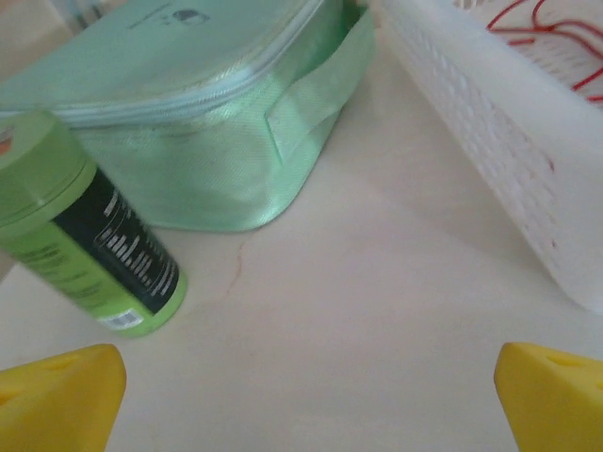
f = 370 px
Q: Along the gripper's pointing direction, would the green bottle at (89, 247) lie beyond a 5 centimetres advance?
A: yes
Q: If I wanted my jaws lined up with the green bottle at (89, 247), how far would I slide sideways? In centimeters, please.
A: 8.9 centimetres to the left
